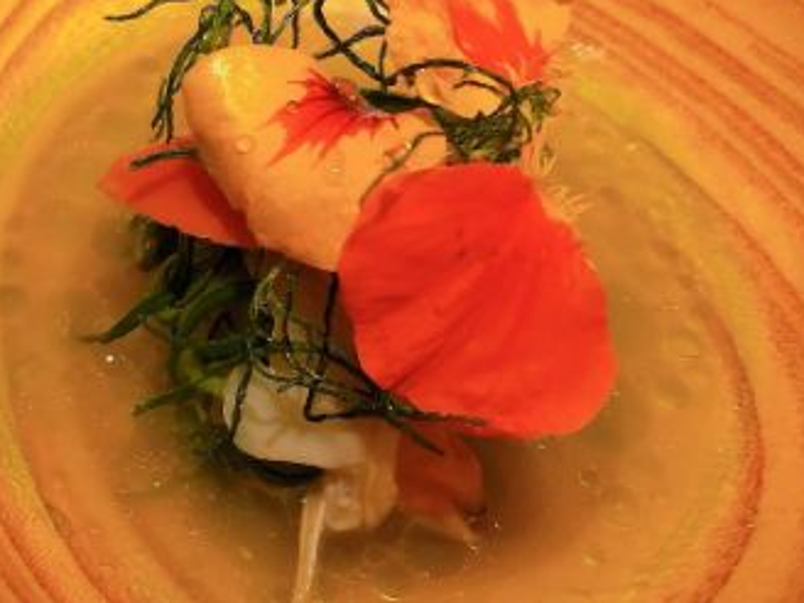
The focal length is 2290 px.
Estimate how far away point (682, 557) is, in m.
0.262
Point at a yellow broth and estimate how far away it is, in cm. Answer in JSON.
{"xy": [393, 574], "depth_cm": 25.8}
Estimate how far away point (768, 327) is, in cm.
28.4
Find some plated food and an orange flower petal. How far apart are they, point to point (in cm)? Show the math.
Plated food: pixel (371, 219), depth ≈ 23.1 cm
Orange flower petal: pixel (476, 302), depth ≈ 23.2 cm
Offset across the image ≈ 1.4 cm
Depth offset = 23.2 - 23.1 = 0.1 cm
Distance = √(offset across the image² + depth offset²) = √(1.4² + 0.1²) = 1.4 cm
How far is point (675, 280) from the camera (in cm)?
28.9
